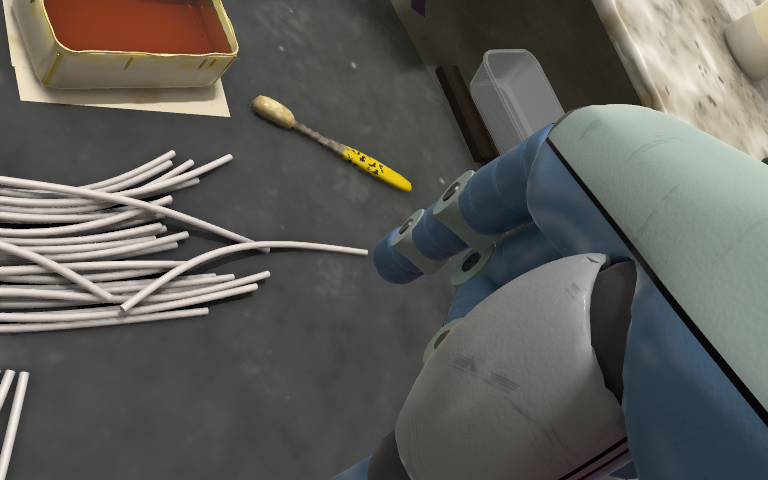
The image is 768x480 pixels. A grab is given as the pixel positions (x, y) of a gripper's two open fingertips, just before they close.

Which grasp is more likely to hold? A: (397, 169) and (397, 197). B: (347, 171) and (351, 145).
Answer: B

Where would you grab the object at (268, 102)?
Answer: [[332, 163], [335, 136]]

